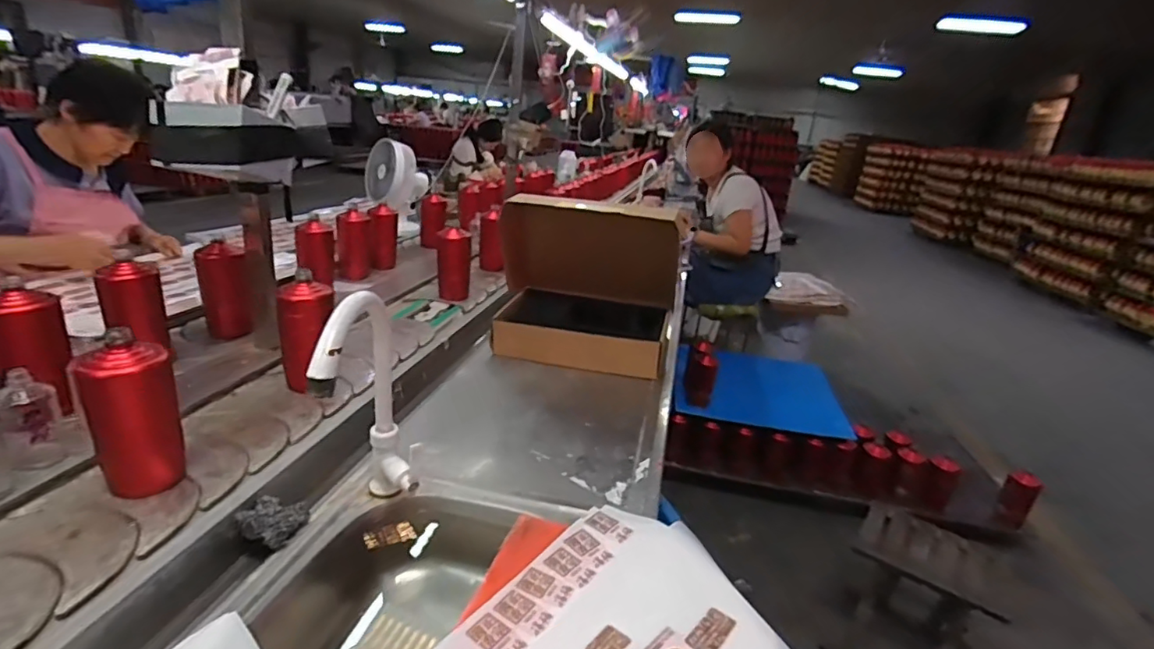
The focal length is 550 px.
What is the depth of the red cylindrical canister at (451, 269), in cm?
136.9
